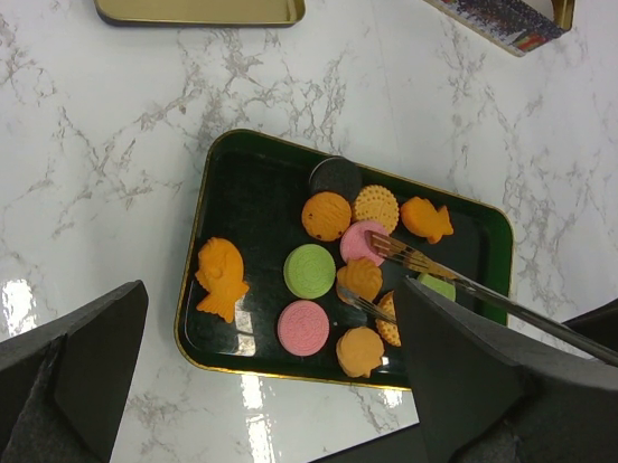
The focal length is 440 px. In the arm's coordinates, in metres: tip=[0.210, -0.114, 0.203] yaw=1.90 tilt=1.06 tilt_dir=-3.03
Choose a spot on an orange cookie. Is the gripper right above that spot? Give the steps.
Orange cookie: at (327, 211)
Where the gripper would land: (182, 296)
Offset right in the image ≈ 0.116 m
Offset up in the image ≈ 0.068 m
Image right, in the arm's axes = (cos(yaw), sin(yaw)) = (cos(1.90), sin(1.90)) = (-0.323, 0.946)
Image up, in the arm's axes = (-sin(yaw), cos(yaw)) = (-0.946, -0.323)
Move = offset right · image right + offset up · image up = 0.116 · (-0.323, 0.946) + 0.068 · (-0.946, -0.323) = (-0.102, 0.088) m
Target = tip + move = (0.210, -0.114) + (-0.102, 0.088) = (0.108, -0.026) m
Distance to move = √((-0.102)² + 0.088²) = 0.135 m
Lined up (within 0.02 m)? 0.135 ≥ 0.02, so no
